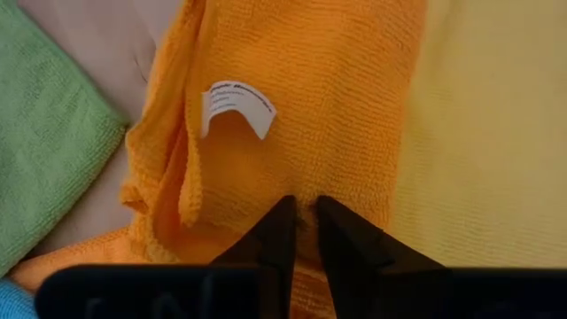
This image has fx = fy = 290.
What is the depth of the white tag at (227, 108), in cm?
10.7
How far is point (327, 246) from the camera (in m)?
0.090
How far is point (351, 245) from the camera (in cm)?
7.0
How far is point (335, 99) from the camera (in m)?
0.110
